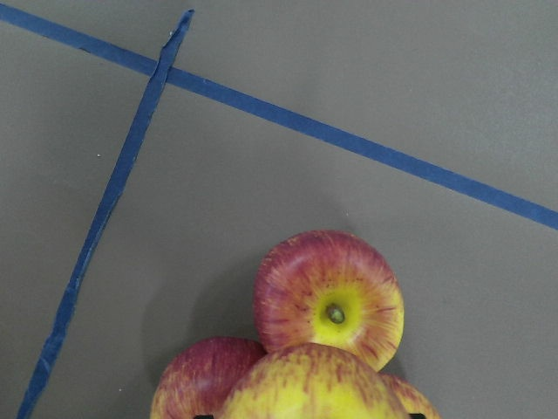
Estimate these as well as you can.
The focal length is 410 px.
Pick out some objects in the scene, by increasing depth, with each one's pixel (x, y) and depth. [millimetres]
- blue tape: [51, 347], 226 mm
- blue tape: [364, 147], 235 mm

